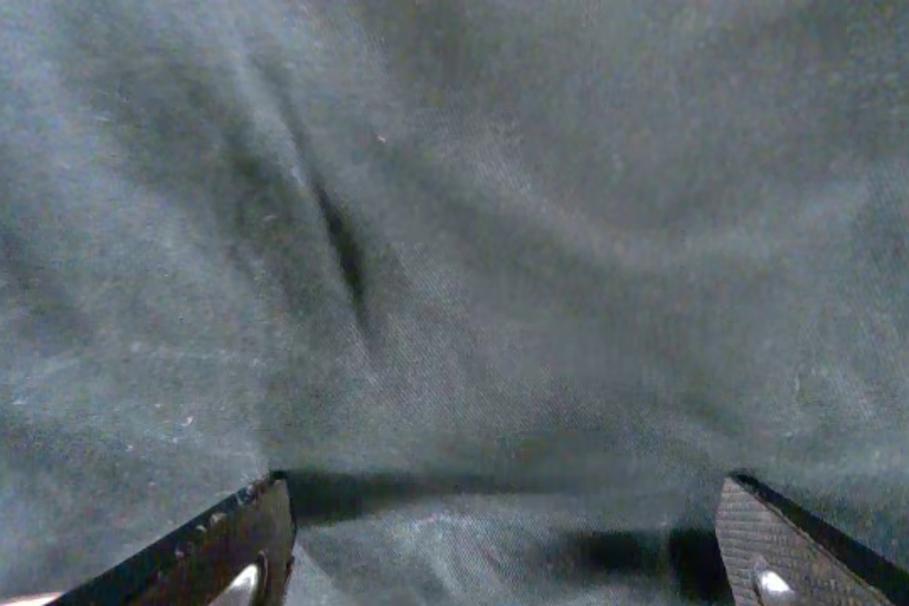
In gripper terms, how much left/right and up/down until the tool tip points at the black cloth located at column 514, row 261? [inches] Left by 0.0 inches, up by 1.5 inches.
How much farther forward along the gripper's pointing direction is the black cloth than the fingertips? [inches] 0.6 inches.
